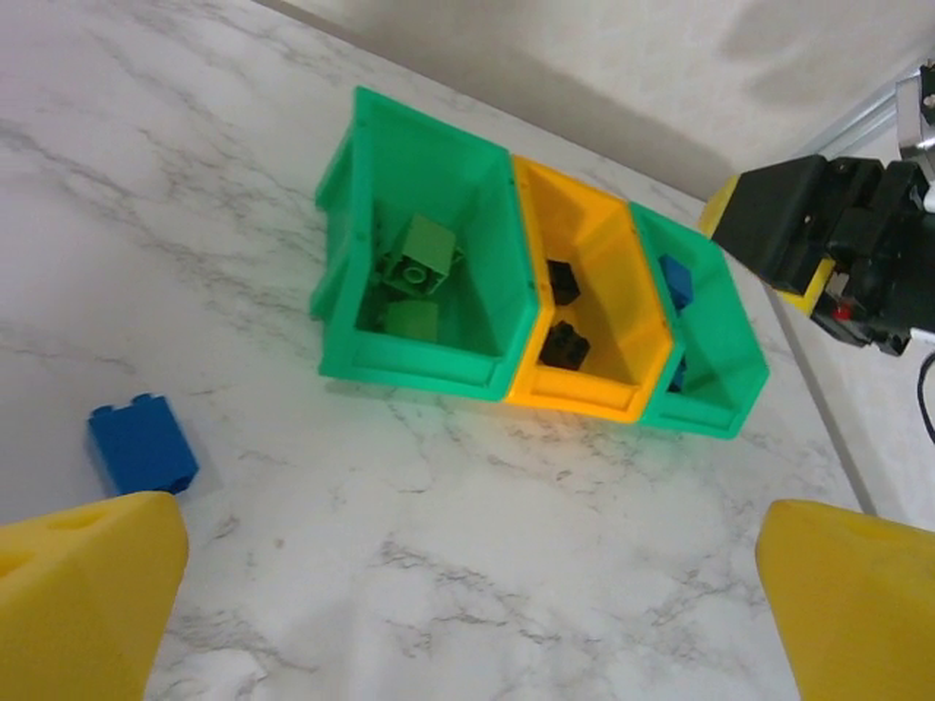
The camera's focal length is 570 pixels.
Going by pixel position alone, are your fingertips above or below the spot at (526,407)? Below
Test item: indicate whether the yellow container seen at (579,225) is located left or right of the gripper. Right
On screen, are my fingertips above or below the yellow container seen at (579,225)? Below
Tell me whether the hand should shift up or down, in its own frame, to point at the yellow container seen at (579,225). Down
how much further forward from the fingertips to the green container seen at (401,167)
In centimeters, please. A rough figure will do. About 34cm
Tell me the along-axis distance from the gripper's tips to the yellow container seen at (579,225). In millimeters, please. About 405mm
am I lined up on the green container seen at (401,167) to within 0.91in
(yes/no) No
